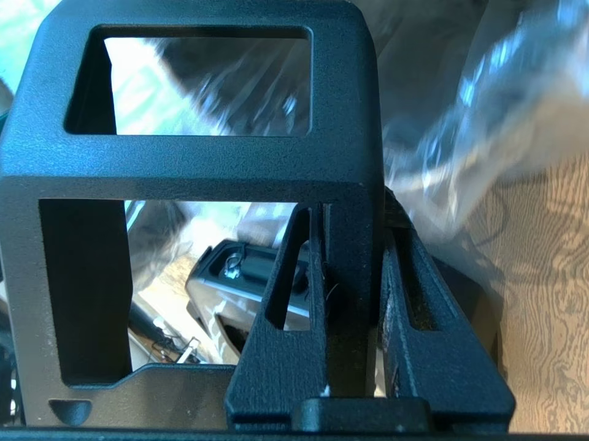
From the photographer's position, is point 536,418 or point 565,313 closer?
point 565,313

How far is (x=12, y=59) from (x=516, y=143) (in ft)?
3.307

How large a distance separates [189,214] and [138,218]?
0.075m

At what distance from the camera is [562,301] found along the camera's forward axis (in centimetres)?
56.9

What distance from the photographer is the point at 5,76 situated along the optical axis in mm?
949

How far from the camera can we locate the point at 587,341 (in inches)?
23.79

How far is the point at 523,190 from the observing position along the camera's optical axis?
0.475 m

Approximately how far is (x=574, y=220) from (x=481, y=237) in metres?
0.124

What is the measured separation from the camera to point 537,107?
39.9 cm

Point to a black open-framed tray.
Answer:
(185, 166)

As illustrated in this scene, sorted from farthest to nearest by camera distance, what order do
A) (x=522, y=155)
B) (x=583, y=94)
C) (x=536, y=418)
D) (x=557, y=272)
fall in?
(x=536, y=418) → (x=557, y=272) → (x=522, y=155) → (x=583, y=94)

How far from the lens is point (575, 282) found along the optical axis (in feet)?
1.744

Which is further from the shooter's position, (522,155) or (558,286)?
(558,286)

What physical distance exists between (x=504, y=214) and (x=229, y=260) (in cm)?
38.4

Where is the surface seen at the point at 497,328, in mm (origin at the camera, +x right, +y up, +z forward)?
(372, -199, 696)

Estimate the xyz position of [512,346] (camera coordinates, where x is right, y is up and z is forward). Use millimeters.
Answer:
(411, -238, 715)

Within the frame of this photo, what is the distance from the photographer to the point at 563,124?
0.397 meters

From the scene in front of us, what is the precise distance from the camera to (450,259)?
2.068 ft
